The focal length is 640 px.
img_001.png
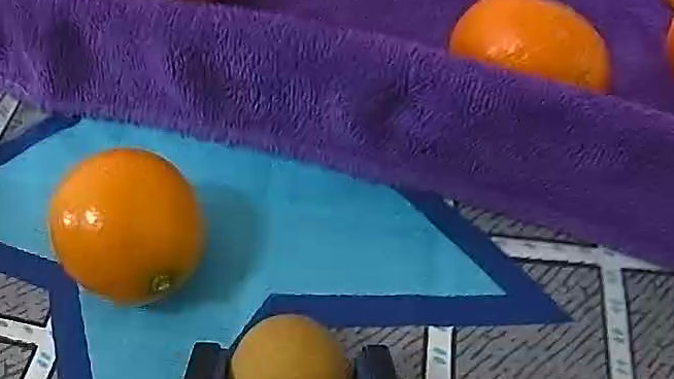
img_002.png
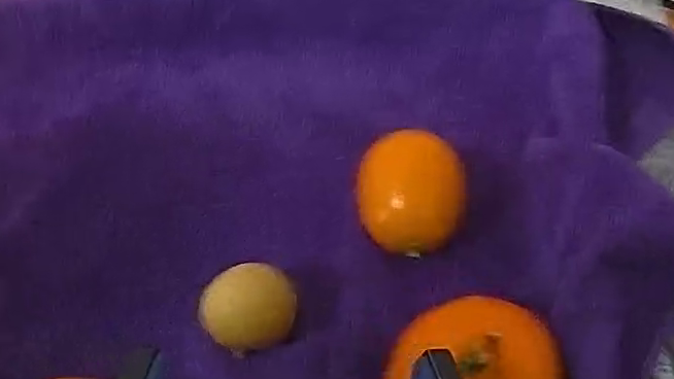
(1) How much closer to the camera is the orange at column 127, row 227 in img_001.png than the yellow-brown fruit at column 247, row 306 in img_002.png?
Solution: 4.3 cm
